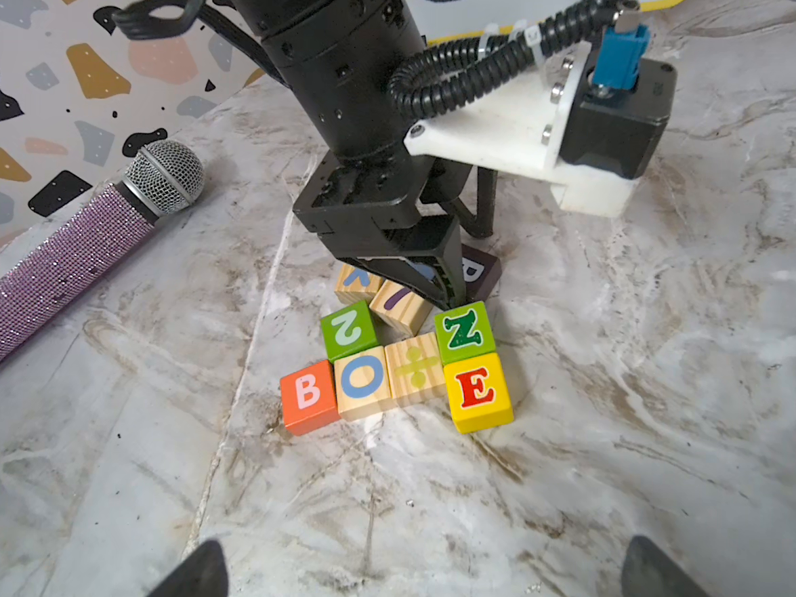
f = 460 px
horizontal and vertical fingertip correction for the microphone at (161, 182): Left 7.9 inches; up 0.4 inches.
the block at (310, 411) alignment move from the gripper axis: Left 2.5 inches; down 2.7 inches.
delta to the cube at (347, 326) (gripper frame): Left 1.8 inches; down 1.6 inches; forward 6.5 inches.
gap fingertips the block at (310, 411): 6.2 inches.
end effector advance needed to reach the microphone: 11.0 inches.
